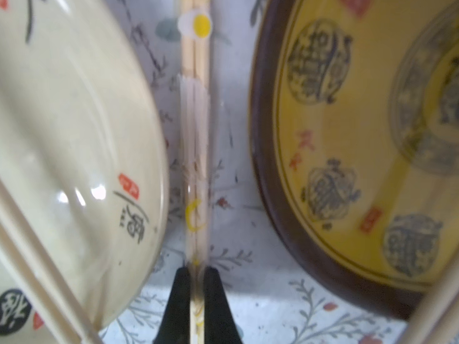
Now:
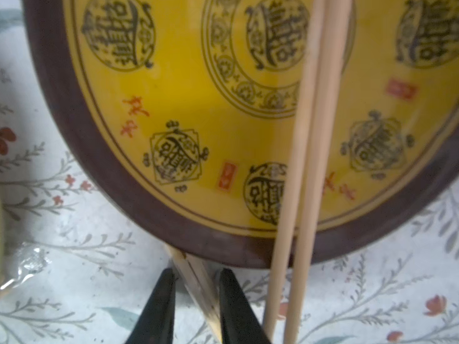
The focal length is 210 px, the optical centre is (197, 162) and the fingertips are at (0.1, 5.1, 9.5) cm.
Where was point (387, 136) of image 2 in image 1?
out of view
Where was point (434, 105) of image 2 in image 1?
out of view
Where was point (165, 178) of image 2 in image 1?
[315, 214]
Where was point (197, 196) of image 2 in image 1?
[340, 235]
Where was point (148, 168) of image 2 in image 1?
[303, 203]
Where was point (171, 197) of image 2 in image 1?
[319, 234]
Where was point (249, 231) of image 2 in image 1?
[381, 278]
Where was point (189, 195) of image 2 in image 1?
[333, 234]
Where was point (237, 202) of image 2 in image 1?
[374, 247]
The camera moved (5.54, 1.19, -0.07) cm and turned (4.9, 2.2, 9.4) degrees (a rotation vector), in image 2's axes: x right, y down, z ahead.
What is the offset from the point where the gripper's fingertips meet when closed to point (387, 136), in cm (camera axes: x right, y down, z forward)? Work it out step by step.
In image 1: out of view, so can't triangulate
Depth by eye ≈ 8.1 cm
Right of the camera = (x - centre x) * depth / focal length = (387 - 197) * 8.1 / 210 = 7.3 cm
Down from the camera = (y - centre y) * depth / focal length = (136 - 162) * 8.1 / 210 = -1.0 cm
Offset = (right, down, depth) - fingertips = (7.3, -1.0, 8.1) - (0.1, 5.1, 9.5) = (7.2, -6.1, -1.4) cm
Between the fingers? no
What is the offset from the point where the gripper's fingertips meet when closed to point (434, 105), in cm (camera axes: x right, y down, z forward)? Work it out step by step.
In image 1: out of view, so can't triangulate
Depth by eye ≈ 7.7 cm
Right of the camera ≈ 8.8 cm
Down from the camera ≈ -1.9 cm
Offset = (right, down, depth) - fingertips = (8.8, -1.9, 7.7) - (0.1, 5.1, 9.5) = (8.7, -7.0, -1.8) cm
Between the fingers? no
